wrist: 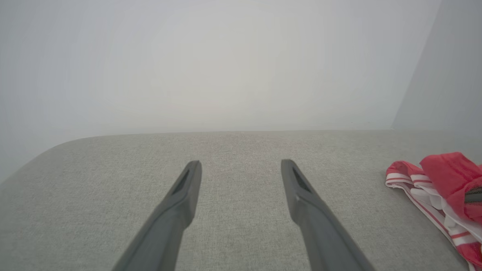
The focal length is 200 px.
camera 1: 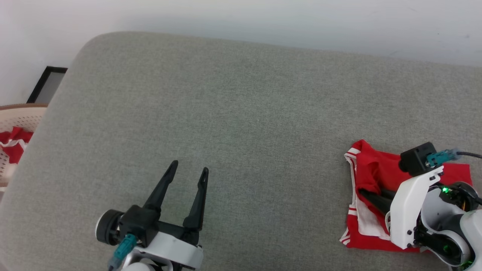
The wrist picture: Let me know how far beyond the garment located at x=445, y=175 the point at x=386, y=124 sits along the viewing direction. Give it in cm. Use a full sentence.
Relative to the garment located at x=445, y=175, the point at x=386, y=124 is further back by 49.2 centimeters.
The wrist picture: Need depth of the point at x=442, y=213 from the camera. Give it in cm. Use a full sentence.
The point at x=442, y=213 sits 24.1 centimeters from the camera.
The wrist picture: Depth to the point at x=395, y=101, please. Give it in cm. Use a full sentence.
The point at x=395, y=101 has a depth from the camera of 66.9 centimeters.
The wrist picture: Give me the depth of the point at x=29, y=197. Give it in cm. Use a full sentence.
The point at x=29, y=197 is at a depth of 28.5 centimeters.
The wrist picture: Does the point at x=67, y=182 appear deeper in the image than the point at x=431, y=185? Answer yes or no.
yes
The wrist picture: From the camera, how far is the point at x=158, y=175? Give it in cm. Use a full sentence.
The depth of the point at x=158, y=175 is 31.5 centimeters.
